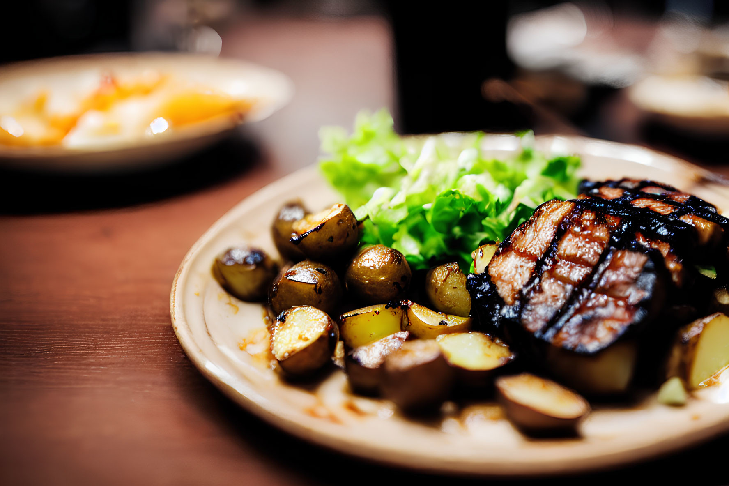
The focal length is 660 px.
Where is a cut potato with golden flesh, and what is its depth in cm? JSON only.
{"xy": [540, 404], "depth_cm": 27.8}
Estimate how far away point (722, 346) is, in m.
0.31
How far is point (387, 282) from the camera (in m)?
0.36
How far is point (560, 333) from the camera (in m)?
0.30
